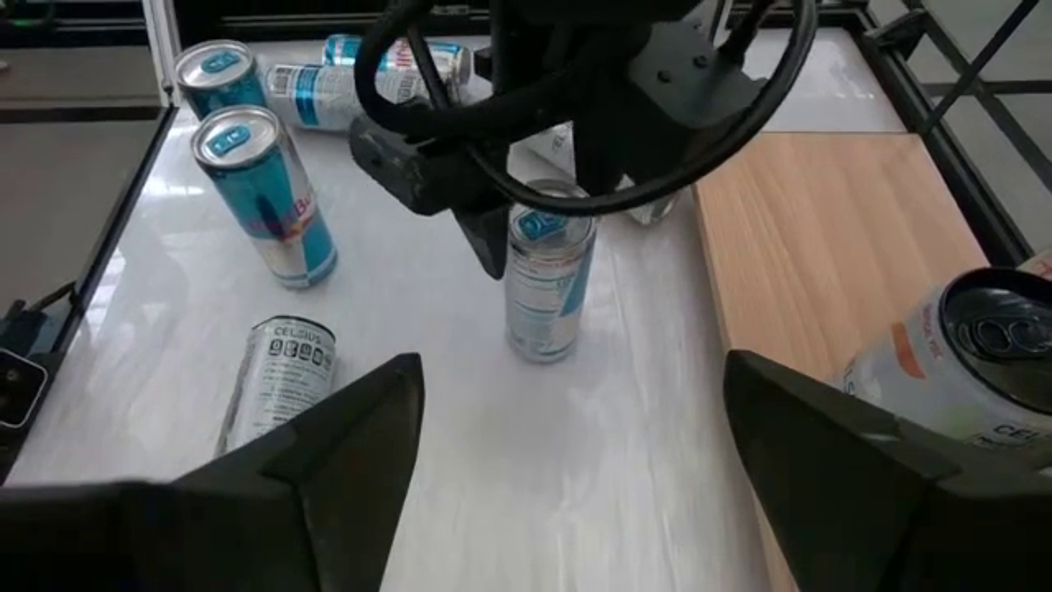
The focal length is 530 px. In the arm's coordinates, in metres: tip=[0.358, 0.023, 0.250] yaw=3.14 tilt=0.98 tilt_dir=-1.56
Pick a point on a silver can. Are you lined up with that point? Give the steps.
Silver can: pixel (286, 369)
Where the gripper would land if lowered vertically: (553, 568)
Offset right in the image ≈ -0.160 m
Offset up in the image ≈ 0.101 m
Image right, in the arm's axes = (cos(yaw), sin(yaw)) = (cos(3.14), sin(3.14)) = (-1.000, 0.002)
Image up, in the arm's axes = (-sin(yaw), cos(yaw)) = (-0.002, -1.000)
Move = offset right × image right + offset up × image up = -0.160 × (-1.000, 0.002) + 0.101 × (-0.002, -1.000) = (0.160, -0.101) m
New position = tip + move = (0.358, 0.023) + (0.160, -0.101) = (0.518, -0.078) m
Distance to move = √(0.160² + (-0.101)²) = 0.189 m
Lined up (within 0.02 m)? 0.189 ≥ 0.02, so no
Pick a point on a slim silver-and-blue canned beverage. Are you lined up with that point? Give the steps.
Slim silver-and-blue canned beverage: pixel (217, 81)
Where the gripper would land if lowered vertically: (553, 568)
Offset right in the image ≈ -0.213 m
Offset up in the image ≈ 0.266 m
Image right, in the arm's axes = (cos(yaw), sin(yaw)) = (cos(3.14), sin(3.14)) = (-1.000, 0.002)
Image up, in the arm's axes = (-sin(yaw), cos(yaw)) = (-0.002, -1.000)
Move = offset right × image right + offset up × image up = -0.213 × (-1.000, 0.002) + 0.266 × (-0.002, -1.000) = (0.212, -0.266) m
New position = tip + move = (0.358, 0.023) + (0.212, -0.266) = (0.570, -0.243) m
Distance to move = √(0.212² + (-0.266)²) = 0.340 m
Lined up (within 0.02 m)? 0.340 ≥ 0.02, so no
